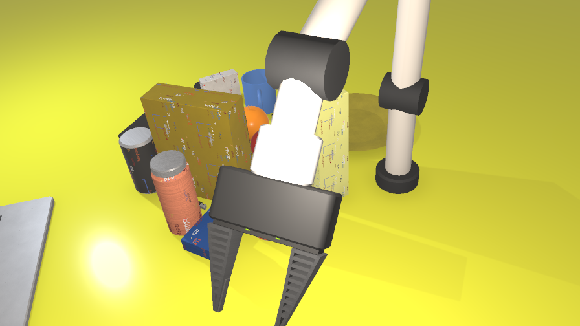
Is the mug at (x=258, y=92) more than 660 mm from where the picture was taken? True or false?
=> True
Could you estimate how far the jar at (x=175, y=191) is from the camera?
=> About 797 mm from the camera.
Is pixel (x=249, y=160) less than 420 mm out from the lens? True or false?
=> False
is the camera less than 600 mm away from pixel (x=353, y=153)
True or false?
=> False
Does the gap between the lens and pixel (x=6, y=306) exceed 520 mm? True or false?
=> True
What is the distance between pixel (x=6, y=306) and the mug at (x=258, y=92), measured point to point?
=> That's roughly 638 mm.
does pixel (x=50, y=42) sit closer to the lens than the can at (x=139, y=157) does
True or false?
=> False
